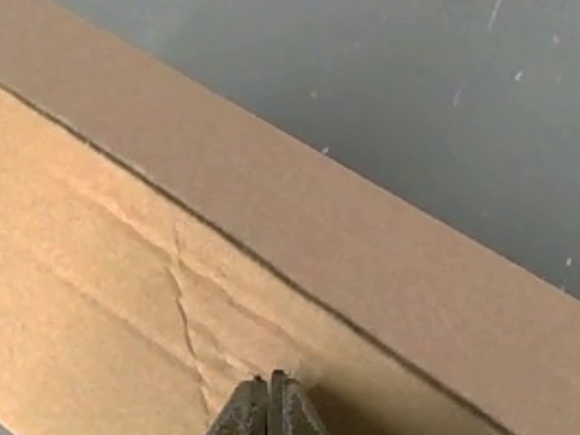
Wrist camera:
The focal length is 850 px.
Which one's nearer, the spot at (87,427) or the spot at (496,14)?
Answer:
the spot at (87,427)
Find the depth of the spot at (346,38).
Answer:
~34.6 cm
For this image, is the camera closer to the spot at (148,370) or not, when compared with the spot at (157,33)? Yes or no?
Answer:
yes
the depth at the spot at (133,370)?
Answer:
~15.4 cm
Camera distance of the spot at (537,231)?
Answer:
~31.3 cm
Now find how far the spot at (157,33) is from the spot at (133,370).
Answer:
~24.2 cm
